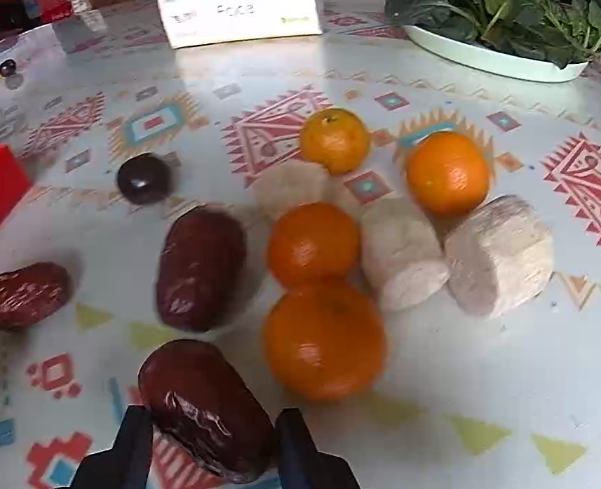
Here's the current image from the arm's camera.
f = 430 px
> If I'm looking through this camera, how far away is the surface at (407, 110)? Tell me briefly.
From the lens, the surface at (407, 110) is about 24.8 cm away.
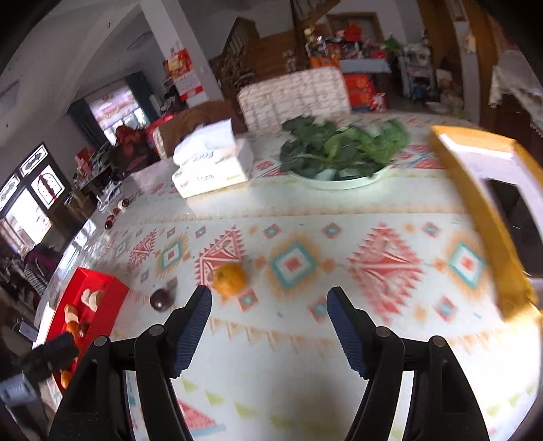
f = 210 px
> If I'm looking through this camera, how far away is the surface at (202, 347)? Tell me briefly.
From the lens, the surface at (202, 347) is about 17.1 cm away.
